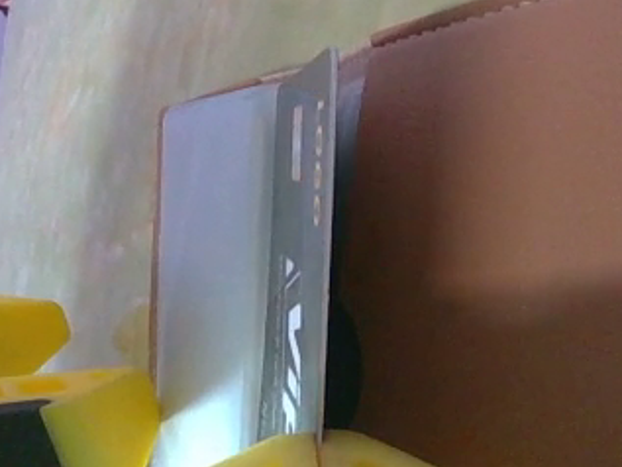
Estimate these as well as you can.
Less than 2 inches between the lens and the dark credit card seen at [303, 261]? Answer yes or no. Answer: No.
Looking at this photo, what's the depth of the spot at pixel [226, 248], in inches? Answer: 5.9 inches.
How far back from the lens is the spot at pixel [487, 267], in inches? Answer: 3.8 inches.
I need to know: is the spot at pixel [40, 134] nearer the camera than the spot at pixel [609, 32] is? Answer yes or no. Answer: No.
